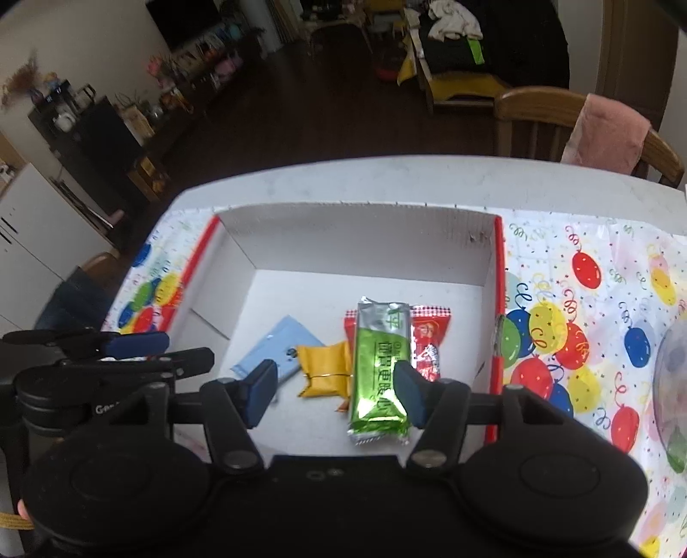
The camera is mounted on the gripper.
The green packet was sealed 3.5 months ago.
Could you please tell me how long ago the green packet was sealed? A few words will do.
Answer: 3.5 months ago
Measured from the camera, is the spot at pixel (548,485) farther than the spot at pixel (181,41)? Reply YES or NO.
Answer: NO
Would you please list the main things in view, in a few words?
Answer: Box, packets, table, balloon-print cover, chair, cloth, gripper
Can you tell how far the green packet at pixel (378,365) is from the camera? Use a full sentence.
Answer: From where the picture was taken, the green packet at pixel (378,365) is about 24.7 cm away.
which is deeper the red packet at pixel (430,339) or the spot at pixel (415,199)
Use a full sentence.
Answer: Between the spot at pixel (415,199) and the red packet at pixel (430,339), the one that lies farther from the camera is the spot at pixel (415,199).
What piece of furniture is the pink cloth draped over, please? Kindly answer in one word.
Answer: Chair
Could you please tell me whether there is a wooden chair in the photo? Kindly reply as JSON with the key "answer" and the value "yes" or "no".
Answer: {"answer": "yes"}
